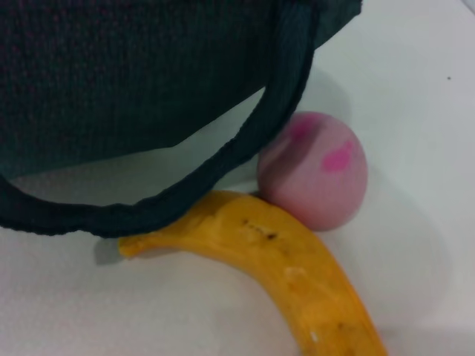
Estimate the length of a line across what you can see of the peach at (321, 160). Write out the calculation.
True size: about 5.6 cm
Opposite edges: (289, 212), (345, 124)
Apparent size = sqrt((345 - 289)^2 + (212 - 124)^2) = 104 px
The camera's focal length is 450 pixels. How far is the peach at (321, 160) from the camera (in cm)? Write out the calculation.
Depth = focal length * true size / apparent size = 450 * 5.6 / 104 = 24.2 cm
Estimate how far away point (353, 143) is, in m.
0.24
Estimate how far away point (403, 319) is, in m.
0.23
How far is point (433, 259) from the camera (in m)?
0.26
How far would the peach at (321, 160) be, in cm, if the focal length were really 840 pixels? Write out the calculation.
Depth = focal length * true size / apparent size = 840 * 5.6 / 104 = 45.2 cm
